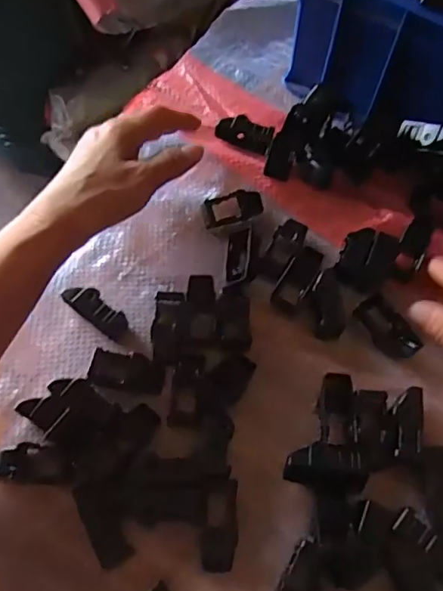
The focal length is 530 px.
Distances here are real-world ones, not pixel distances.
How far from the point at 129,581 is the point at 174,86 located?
406 mm

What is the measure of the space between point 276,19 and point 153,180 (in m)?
0.307

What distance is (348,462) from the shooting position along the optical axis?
32.7cm

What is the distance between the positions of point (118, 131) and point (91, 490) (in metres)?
0.218

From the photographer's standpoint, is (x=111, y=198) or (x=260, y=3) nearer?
(x=111, y=198)

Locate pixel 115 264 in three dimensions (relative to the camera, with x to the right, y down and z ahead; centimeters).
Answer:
(-8.2, -2.4, 40.5)

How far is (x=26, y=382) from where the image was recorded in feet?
1.191

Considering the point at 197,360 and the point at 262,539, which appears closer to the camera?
the point at 262,539

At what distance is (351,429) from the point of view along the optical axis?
34.3cm

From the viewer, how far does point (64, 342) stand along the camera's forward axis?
376 millimetres

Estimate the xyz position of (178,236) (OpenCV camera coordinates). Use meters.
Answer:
(-0.035, -0.048, 0.419)

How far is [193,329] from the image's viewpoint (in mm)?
375

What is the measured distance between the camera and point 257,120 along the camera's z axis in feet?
1.568

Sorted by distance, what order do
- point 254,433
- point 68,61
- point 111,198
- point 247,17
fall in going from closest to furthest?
point 111,198, point 254,433, point 247,17, point 68,61

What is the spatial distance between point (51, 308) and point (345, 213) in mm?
244

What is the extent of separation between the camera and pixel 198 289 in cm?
37.9

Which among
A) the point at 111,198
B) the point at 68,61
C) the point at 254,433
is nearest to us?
the point at 111,198

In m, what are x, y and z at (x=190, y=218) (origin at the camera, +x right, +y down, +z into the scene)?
(-0.025, -0.063, 0.424)

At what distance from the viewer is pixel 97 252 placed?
411 millimetres

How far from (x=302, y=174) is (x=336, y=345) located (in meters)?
0.148

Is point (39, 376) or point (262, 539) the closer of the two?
point (262, 539)

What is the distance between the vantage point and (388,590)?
31.8 centimetres

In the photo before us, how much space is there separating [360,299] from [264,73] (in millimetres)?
254
